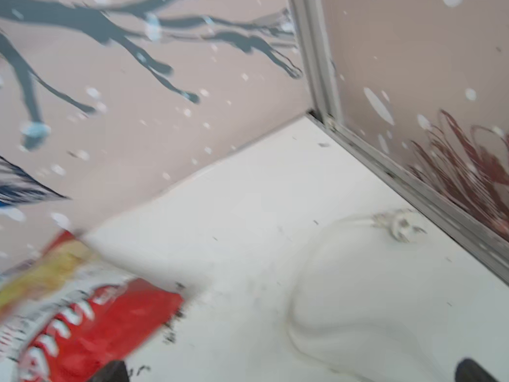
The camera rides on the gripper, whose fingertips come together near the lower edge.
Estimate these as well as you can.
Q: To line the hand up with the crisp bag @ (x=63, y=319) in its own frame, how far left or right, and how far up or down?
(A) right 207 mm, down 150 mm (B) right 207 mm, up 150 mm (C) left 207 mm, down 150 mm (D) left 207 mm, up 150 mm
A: (C) left 207 mm, down 150 mm
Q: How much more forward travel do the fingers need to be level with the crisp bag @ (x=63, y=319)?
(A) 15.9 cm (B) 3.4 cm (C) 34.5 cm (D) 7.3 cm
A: (A) 15.9 cm
